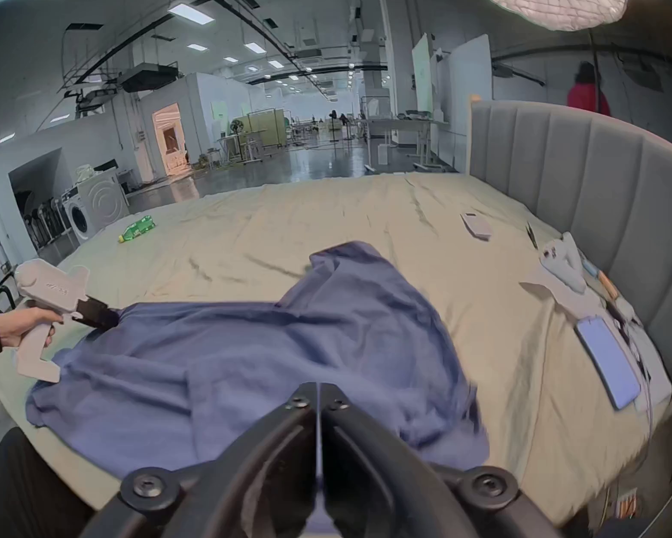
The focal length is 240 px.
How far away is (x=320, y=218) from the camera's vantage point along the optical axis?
63.3cm

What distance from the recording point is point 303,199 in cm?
78.0

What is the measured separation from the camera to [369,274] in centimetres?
38.9

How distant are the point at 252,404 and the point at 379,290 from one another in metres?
0.234

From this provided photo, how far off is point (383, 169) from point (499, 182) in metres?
2.795

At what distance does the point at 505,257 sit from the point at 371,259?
0.288m

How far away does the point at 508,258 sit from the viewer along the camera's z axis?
42.7cm

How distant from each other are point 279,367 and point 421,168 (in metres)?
3.603

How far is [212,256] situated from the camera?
1.664ft

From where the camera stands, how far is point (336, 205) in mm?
713

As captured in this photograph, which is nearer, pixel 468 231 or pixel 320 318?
pixel 320 318

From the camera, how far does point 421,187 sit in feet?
2.710

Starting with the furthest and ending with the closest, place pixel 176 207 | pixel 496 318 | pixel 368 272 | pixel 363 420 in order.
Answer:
pixel 176 207, pixel 368 272, pixel 496 318, pixel 363 420

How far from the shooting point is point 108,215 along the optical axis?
1878 millimetres

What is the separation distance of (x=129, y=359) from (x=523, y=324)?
0.577 meters

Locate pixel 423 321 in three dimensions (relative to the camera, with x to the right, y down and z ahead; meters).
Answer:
(0.114, 0.067, 0.302)

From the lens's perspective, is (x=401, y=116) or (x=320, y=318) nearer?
(x=320, y=318)

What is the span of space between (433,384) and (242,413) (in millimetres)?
196

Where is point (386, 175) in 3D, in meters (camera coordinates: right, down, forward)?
(0.225, -0.409, 1.007)

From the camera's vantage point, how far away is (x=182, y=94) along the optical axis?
489.0cm

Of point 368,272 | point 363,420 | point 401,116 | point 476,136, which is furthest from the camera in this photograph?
point 401,116

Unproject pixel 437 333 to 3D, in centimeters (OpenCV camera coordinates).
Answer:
(12.7, 7.9, 28.1)

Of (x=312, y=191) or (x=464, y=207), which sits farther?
(x=312, y=191)
